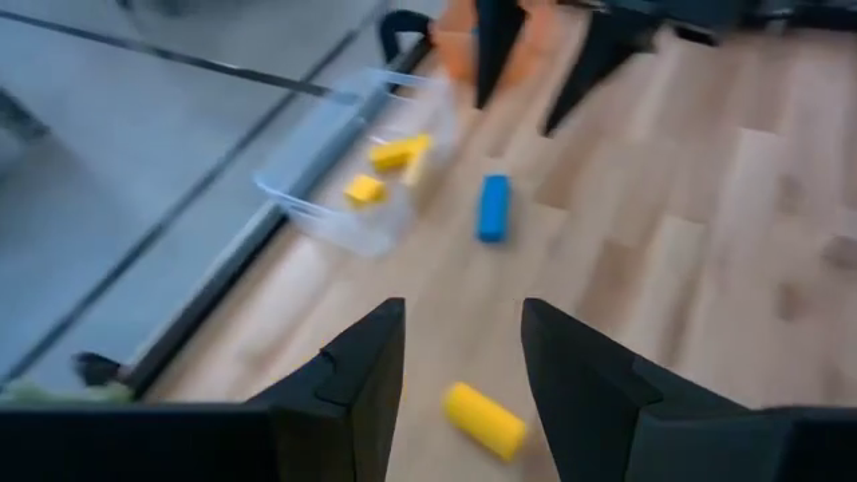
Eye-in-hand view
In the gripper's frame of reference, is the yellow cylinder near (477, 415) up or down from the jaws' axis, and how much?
Down by 0.17 m
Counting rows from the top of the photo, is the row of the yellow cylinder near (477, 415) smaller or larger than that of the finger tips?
Larger
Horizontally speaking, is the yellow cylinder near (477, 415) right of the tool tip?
Yes
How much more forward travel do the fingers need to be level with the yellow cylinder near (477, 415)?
0.16 m
